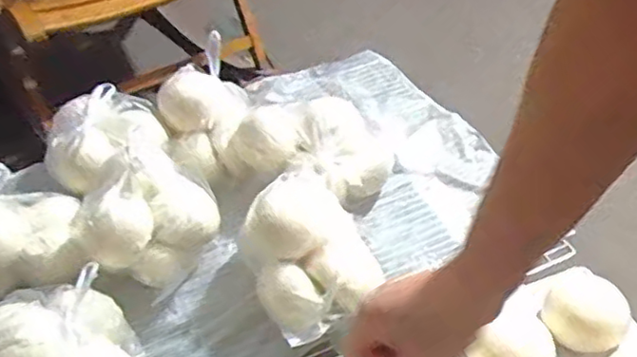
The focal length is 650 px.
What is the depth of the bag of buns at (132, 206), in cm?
85.5
